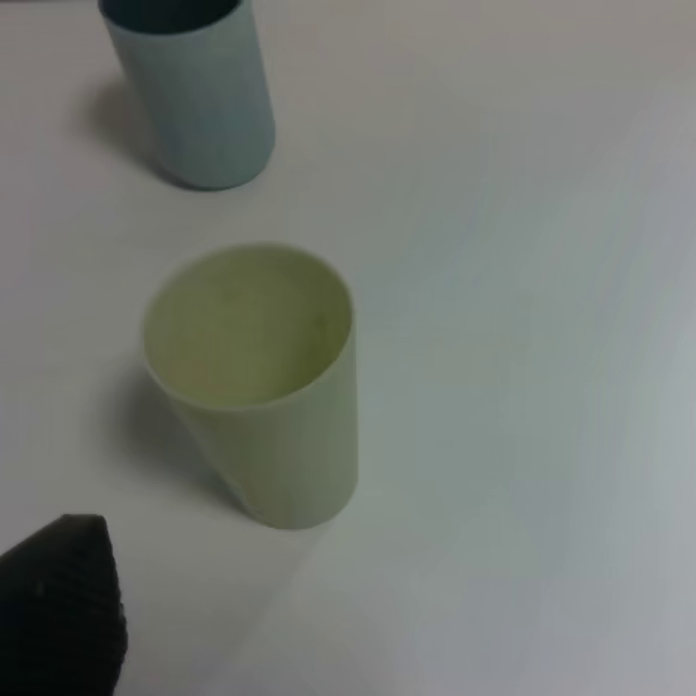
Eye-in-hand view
fingertip-to-teal cup seen at (188, 53) displacement (cm): 13 left, 4 up, 36 forward
lateral correction for the pale yellow-green plastic cup seen at (248, 331): left
forward gap from the fingertips along the approach axis to the pale yellow-green plastic cup seen at (248, 331) (cm): 25
